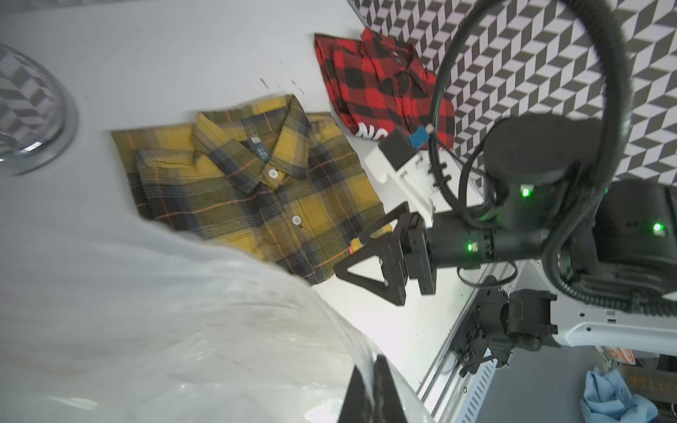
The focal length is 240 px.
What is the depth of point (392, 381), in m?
0.075
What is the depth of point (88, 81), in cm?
29.8
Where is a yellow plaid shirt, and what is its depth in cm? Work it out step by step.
Position in the image: (290, 209)
Opposite edges: (220, 242), (277, 98)
Span in pixels = sqrt((277 - 220)^2 + (242 - 98)^2) = 155 px
Actual span ≈ 22.6 cm
Depth = focal length * actual span / span in pixels = 240 * 22.6 / 155 = 35.0 cm
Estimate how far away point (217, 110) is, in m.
0.363
